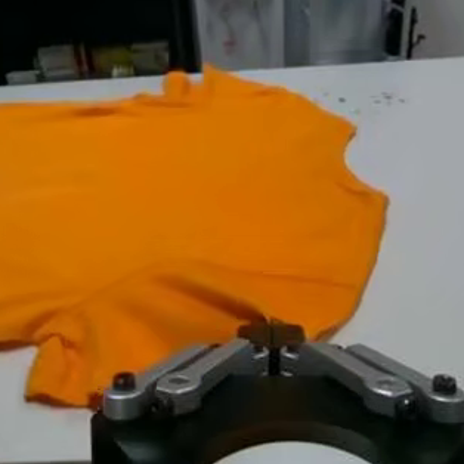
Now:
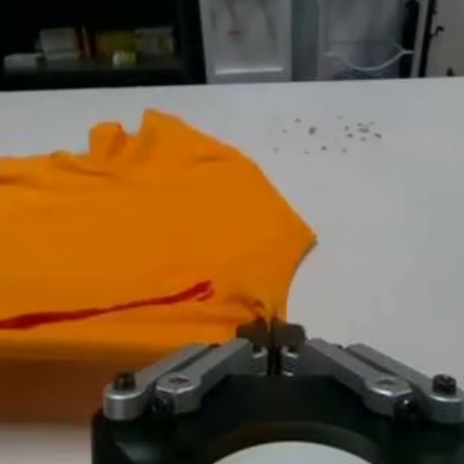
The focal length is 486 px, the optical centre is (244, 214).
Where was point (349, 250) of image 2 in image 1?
[400, 180]
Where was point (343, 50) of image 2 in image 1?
[332, 59]
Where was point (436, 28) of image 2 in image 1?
[418, 37]
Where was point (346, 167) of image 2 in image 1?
[381, 125]
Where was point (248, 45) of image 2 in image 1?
[243, 55]
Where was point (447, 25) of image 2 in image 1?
[428, 34]
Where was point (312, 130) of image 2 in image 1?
[343, 100]
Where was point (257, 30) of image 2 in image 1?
[252, 40]
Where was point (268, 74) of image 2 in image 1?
hidden
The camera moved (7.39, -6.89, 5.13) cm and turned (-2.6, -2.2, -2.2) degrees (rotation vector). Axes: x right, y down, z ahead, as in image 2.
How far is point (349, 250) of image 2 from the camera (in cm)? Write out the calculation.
Same point in image 1: (400, 180)
Lens distortion: small
Corrected for the turn = (400, 180) rotated by (2.6, 2.2, 2.2) degrees = (423, 164)
Disparity in y = 164 - 250 = -86 px
Pixels from centre = 164 - 214 = -50 px
Depth = (focal length * move down - pixels from centre * move ahead) / disparity = (486 * (-6.89) - (-50) * 5.13) / (-86) = (-3348.54 - (-256.5)) / (-86) = -3092.04 / (-86) = 36.0 cm
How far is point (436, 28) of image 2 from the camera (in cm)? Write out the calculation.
Same point in image 1: (418, 37)
Lens distortion: small
Corrected for the turn = (418, 37) rotated by (2.6, 2.2, 2.2) degrees = (450, 16)
Disparity in x = 450 - 436 = 14 px
Pixels from centre = 450 - 244 = 206 px
Depth = (focal length * move right - pixels from centre * move ahead) / disparity = (486 * 7.39 - 206 * 5.13) / 14 = (3591.54 - 1056.78) / 14 = 2534.76 / 14 = 181.1 cm
